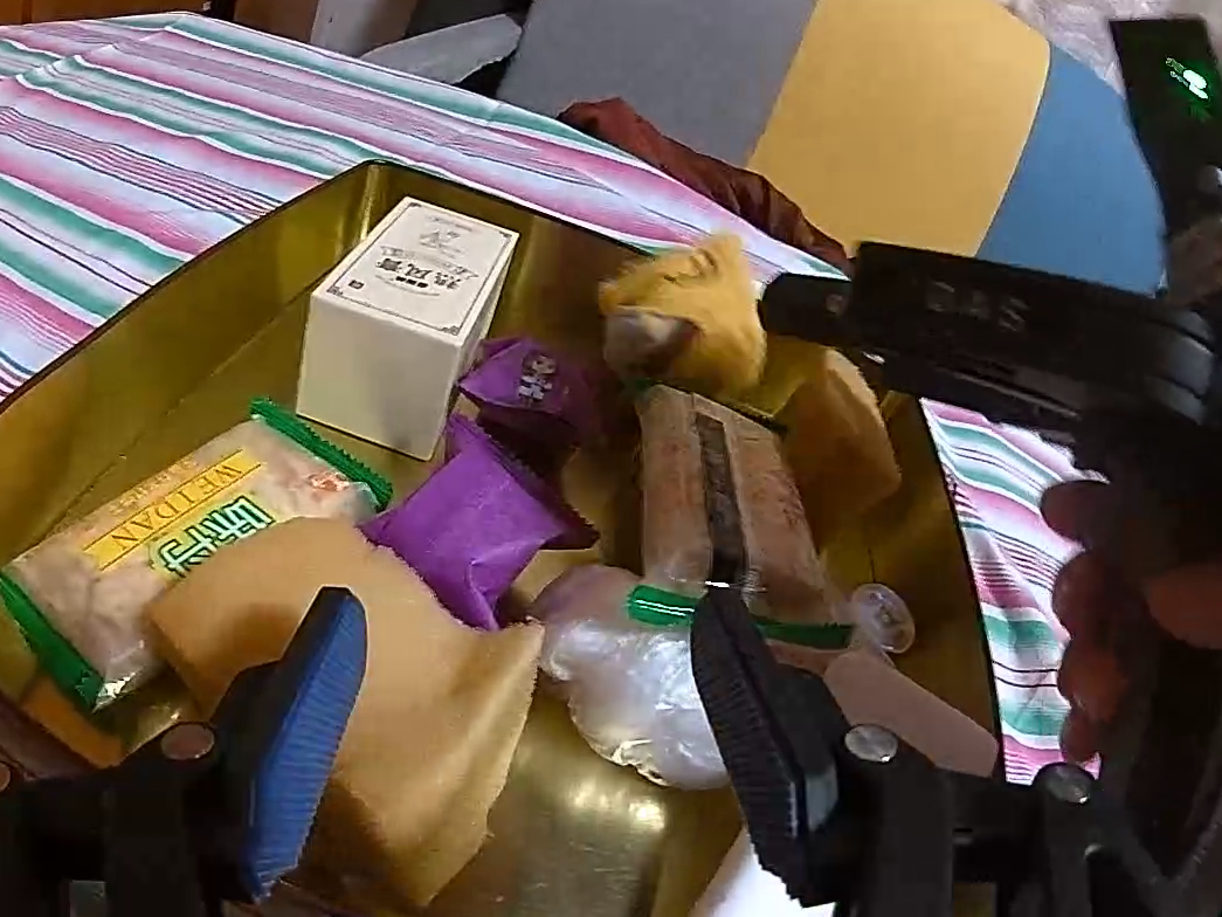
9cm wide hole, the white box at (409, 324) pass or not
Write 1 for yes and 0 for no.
1
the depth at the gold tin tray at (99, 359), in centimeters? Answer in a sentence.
The camera sees the gold tin tray at (99, 359) at a depth of 17.8cm.
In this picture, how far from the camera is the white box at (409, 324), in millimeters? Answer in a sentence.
The camera is separated from the white box at (409, 324) by 219mm.
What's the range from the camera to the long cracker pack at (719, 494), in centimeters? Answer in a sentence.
The z-distance from the camera to the long cracker pack at (719, 494) is 19.2cm.
